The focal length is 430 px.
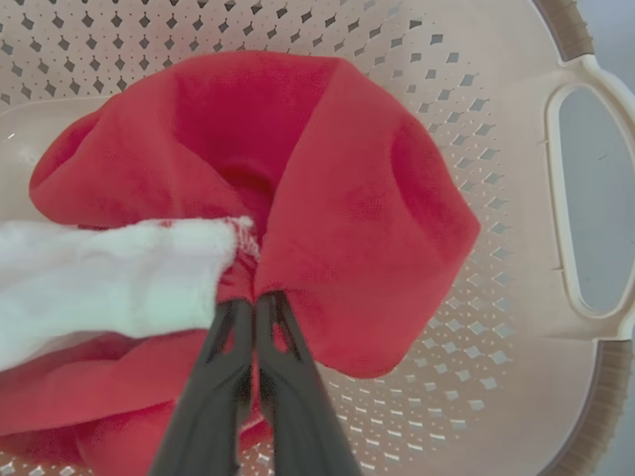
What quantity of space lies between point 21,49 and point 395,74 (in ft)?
0.566

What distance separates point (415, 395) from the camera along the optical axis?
23.7 centimetres

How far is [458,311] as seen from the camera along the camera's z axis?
23.0 centimetres

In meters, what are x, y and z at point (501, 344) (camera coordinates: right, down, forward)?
(0.085, 0.050, 0.211)

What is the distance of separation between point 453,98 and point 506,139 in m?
0.031

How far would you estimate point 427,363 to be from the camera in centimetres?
24.0

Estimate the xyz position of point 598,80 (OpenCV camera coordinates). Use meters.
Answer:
(0.100, -0.057, 0.159)

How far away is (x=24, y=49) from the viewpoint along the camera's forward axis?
0.561 ft

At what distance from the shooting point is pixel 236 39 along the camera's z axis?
0.195 meters

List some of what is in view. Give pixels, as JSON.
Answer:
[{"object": "white panel", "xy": [58, 292]}]

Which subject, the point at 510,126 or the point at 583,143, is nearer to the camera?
the point at 510,126

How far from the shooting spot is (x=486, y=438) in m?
0.200

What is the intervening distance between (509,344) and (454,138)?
0.328ft

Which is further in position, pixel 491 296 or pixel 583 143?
pixel 583 143

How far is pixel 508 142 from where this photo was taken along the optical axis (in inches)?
7.89

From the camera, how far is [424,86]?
0.207m

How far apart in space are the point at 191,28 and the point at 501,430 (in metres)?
0.227
